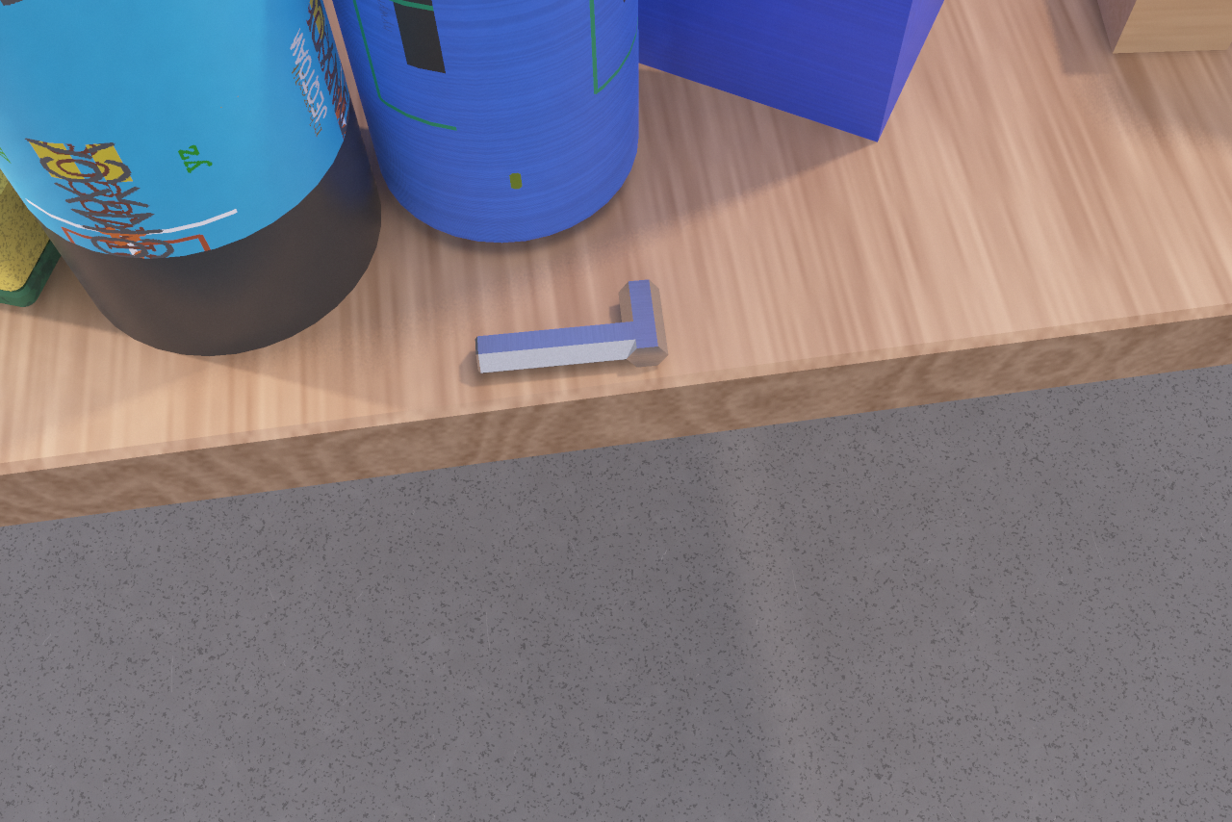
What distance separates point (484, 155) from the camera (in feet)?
0.911

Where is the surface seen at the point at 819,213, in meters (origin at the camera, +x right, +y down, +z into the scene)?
(0.051, -0.050, 0.316)

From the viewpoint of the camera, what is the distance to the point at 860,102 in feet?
1.042

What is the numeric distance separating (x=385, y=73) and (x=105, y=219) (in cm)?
6.5

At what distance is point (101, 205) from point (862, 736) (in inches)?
33.30

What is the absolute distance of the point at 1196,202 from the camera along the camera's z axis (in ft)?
1.035

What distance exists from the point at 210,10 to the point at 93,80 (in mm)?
24

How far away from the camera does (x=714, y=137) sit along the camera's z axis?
0.329m

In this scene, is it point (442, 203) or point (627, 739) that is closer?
point (442, 203)

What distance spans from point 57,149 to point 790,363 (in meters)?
0.163

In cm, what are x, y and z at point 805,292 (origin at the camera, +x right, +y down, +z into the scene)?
(4.6, -2.9, 30.5)

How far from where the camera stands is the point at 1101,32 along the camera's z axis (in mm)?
344

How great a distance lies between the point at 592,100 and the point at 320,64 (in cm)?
5.9

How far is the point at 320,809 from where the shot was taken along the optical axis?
3.164ft

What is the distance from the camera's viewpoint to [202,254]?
0.266 metres

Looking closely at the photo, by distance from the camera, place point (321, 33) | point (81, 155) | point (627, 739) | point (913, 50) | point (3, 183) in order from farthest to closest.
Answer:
1. point (627, 739)
2. point (913, 50)
3. point (3, 183)
4. point (321, 33)
5. point (81, 155)

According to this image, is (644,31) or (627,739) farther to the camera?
(627,739)

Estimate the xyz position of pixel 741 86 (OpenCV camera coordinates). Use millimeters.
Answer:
(33, -86, 332)

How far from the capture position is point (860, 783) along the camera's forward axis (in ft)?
3.168

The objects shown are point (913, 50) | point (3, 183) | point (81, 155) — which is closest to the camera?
point (81, 155)

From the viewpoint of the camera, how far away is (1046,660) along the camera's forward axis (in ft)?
3.312

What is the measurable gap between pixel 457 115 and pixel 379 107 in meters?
0.023

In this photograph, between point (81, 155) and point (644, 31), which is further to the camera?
point (644, 31)
